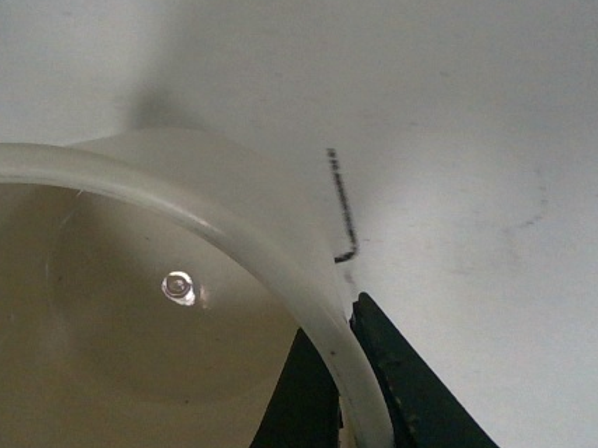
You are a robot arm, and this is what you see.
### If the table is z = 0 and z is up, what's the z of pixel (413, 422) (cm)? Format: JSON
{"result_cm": 10.9}

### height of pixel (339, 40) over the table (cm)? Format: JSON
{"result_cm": 0.0}

